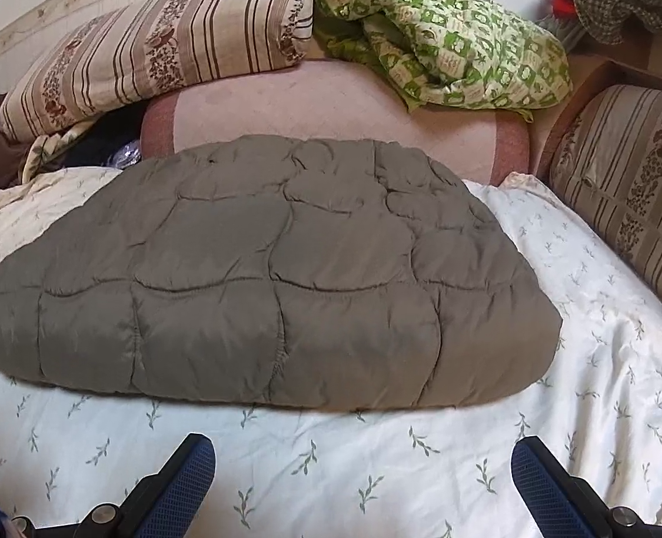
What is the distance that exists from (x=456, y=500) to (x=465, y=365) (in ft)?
0.291

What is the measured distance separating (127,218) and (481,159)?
630mm

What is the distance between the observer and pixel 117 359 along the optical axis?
0.691 ft

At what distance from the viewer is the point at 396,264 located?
0.247 m

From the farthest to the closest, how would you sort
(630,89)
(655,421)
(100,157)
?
1. (100,157)
2. (630,89)
3. (655,421)

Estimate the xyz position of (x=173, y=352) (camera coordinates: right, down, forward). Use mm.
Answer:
(-100, 48, 208)

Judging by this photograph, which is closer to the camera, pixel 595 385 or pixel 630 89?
pixel 595 385

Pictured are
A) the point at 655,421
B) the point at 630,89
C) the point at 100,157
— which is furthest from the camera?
the point at 100,157

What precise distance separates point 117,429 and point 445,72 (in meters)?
0.642

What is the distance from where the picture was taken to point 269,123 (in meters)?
0.630

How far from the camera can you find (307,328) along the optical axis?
211 mm

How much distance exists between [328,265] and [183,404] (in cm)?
15.1

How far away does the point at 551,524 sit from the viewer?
6.3 cm

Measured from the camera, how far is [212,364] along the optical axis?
0.689 feet

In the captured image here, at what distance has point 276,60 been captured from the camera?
61.7cm

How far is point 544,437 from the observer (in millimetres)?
209

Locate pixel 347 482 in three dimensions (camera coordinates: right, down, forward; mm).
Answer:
(8, 132, 198)

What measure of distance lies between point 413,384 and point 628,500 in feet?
0.606

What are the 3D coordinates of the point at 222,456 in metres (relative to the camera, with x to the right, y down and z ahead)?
(-0.075, 0.121, 0.210)

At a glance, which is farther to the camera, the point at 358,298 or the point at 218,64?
the point at 218,64

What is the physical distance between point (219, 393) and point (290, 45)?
0.624 meters

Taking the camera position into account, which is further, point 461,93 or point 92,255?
point 461,93

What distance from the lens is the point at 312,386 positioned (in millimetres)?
217
